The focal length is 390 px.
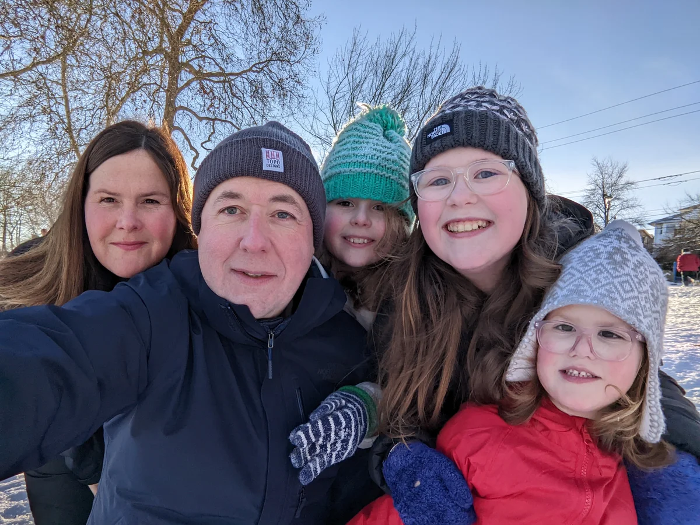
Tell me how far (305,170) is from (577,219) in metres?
1.31

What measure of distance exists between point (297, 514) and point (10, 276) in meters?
1.96

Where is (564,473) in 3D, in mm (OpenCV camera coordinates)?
(757, 745, 1386)

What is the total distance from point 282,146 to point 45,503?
2.14m

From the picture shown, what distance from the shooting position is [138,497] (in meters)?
1.29

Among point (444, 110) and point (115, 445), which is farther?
point (444, 110)

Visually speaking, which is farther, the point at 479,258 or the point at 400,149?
the point at 400,149

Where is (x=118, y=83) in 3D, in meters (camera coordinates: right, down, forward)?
(-4.23, -3.27, 7.18)

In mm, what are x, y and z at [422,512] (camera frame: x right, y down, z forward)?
(255, 883, 1391)

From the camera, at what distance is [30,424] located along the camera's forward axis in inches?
36.6

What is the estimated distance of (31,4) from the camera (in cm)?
560

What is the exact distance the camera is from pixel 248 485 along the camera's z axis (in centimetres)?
135

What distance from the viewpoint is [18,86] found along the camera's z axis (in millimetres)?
6223

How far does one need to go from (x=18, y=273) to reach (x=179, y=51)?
752 centimetres

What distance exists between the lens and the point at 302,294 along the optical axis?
1660mm

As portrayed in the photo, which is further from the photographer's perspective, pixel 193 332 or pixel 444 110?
pixel 444 110

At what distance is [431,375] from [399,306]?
13.9 inches

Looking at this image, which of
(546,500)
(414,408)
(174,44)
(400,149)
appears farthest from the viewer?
(174,44)

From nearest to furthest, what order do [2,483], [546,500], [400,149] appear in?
[546,500] → [400,149] → [2,483]

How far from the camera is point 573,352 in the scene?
4.57 ft

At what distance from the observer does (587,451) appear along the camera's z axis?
1432mm

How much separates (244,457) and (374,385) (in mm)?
679

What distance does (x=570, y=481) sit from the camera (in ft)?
4.48
